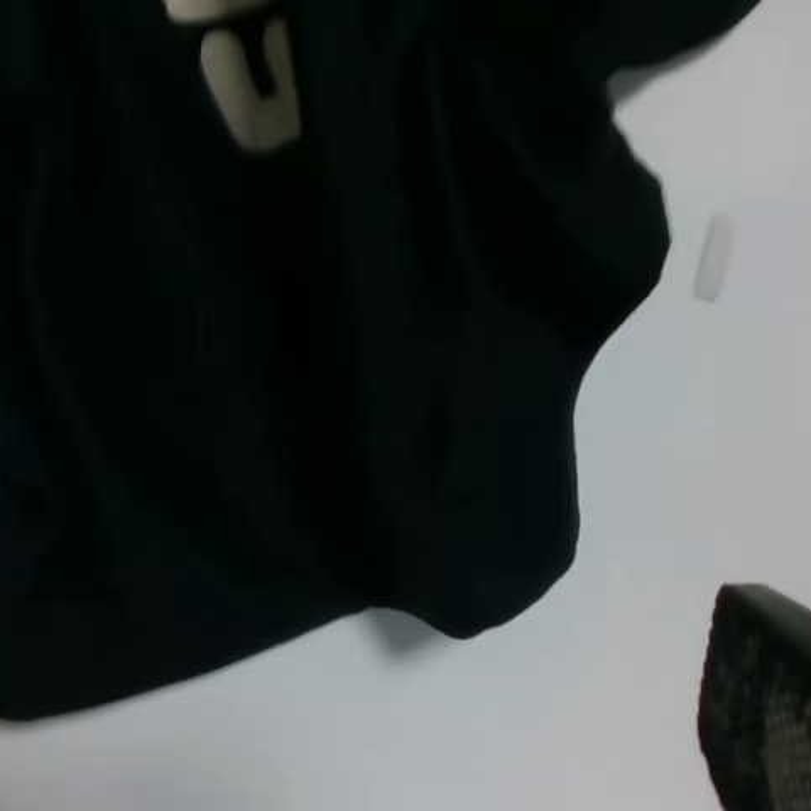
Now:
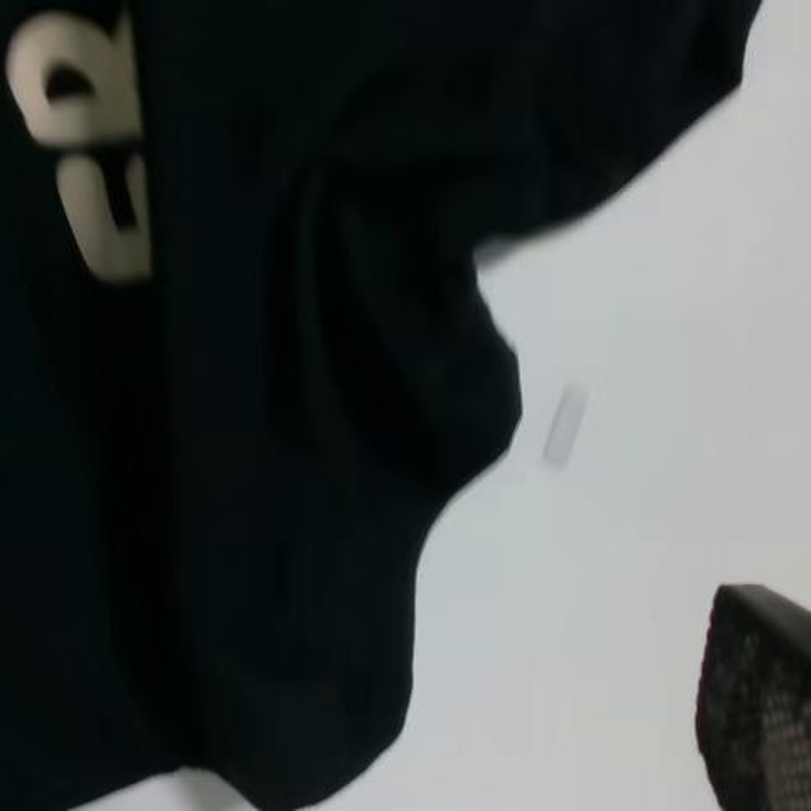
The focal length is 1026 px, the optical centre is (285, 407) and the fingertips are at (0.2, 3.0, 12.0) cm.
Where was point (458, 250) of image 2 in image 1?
[594, 81]
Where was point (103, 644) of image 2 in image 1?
[285, 496]
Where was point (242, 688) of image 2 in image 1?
[417, 525]
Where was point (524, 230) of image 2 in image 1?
[655, 60]
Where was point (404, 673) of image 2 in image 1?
[570, 508]
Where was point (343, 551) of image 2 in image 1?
[501, 394]
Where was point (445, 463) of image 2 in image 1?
[595, 301]
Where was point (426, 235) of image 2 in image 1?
[559, 70]
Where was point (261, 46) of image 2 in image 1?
out of view
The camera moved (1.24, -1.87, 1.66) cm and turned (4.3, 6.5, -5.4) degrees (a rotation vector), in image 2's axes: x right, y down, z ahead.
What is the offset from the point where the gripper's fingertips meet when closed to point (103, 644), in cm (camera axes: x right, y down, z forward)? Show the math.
Match in image 1: (285, 496)
Lens distortion: small
Corrected for the turn = (285, 496) rotated by (-4.3, -6.5, 5.4) degrees = (155, 569)
Parallax in y = 569 - 644 = -75 px
Pixels from centre = 569 - 407 = 162 px
Depth = (focal length · move down - pixels from centre · move ahead) / parallax = (1026 · (-1.87) - 162 · 1.66) / (-75) = (-1918.62 - 268.92) / (-75) = -2187.54 / (-75) = 29.2 cm
Right of the camera = (x - centre x) · depth / focal length = (103 - 285) · 29.2 / 1026 = -5.2 cm
Down from the camera = (y - centre y) · depth / focal length = (644 - 407) · 29.2 / 1026 = 6.7 cm
Offset = (right, down, depth) - fingertips = (-5.2, 6.7, 29.2) - (0.2, 3.0, 12.0) = (-5.4, 3.7, 17.2) cm
Between the fingers? no
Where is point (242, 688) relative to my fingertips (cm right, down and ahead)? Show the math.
Match in image 1: (417, 525)
Lens distortion: small
Corrected for the turn = (417, 525) rotated by (-4.3, -6.5, 5.4) degrees = (286, 609)
Parallax in y = 609 - 688 = -79 px
Pixels from centre = 609 - 407 = 202 px
Depth = (focal length · move down - pixels from centre · move ahead) / parallax = (1026 · (-1.87) - 202 · 1.66) / (-79) = (-1918.62 - 335.32) / (-79) = -2253.94 / (-79) = 28.5 cm
Right of the camera = (x - centre x) · depth / focal length = (242 - 285) · 28.5 / 1026 = -1.2 cm
Down from the camera = (y - centre y) · depth / focal length = (688 - 407) · 28.5 / 1026 = 7.8 cm
Offset = (right, down, depth) - fingertips = (-1.2, 7.8, 28.5) - (0.2, 3.0, 12.0) = (-1.4, 4.8, 16.5) cm
Between the fingers? no
